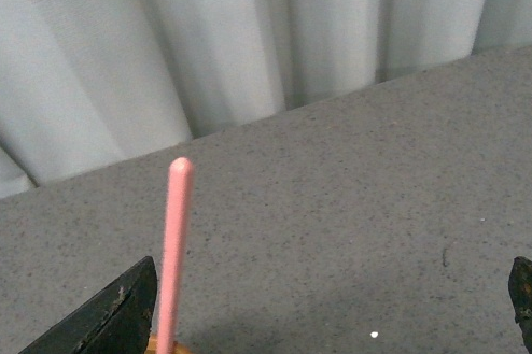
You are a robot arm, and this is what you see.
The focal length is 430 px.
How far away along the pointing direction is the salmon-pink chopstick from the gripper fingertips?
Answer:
5.2 centimeters
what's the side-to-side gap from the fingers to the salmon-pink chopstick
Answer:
4.6 centimeters to the left
